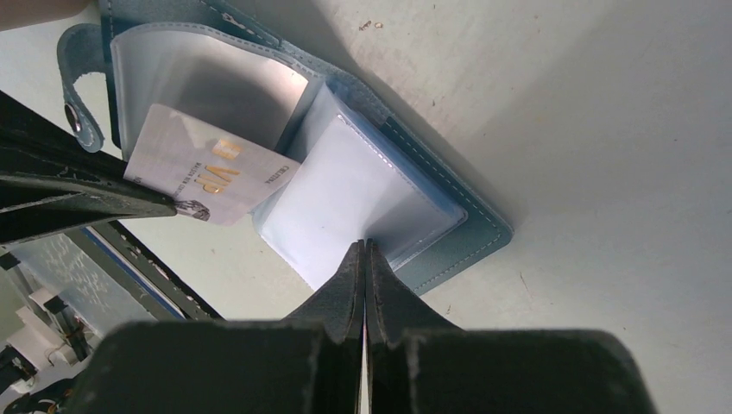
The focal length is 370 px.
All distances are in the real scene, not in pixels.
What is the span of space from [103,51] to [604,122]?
0.163m

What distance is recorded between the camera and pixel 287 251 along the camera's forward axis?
0.177 metres

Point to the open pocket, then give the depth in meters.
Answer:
[198,86], 0.125 meters

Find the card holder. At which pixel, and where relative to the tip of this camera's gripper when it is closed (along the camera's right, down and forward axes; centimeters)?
(452,236), offset (3.1, -0.6, -1.6)

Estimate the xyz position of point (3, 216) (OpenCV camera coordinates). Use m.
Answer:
(-0.159, 0.004, 0.161)

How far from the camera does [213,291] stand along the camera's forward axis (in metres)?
0.295

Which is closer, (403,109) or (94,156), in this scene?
(403,109)

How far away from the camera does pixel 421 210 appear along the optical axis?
0.410ft

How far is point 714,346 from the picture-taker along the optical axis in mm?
113

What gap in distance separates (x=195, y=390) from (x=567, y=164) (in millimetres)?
107

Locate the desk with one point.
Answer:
(603, 128)

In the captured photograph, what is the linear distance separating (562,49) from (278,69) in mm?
83

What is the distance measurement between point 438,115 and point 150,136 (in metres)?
0.101

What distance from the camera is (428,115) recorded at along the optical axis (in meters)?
0.119

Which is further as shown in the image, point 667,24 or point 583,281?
point 583,281

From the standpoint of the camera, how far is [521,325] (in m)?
0.148

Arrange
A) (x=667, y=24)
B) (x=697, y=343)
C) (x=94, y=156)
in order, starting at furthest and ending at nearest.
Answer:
(x=94, y=156) → (x=697, y=343) → (x=667, y=24)

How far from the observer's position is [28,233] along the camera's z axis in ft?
0.543

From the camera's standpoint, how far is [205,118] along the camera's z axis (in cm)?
13.1

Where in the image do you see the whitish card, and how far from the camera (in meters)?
[217, 177], 0.151 meters

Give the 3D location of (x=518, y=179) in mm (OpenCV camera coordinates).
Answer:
(46, -8, 116)
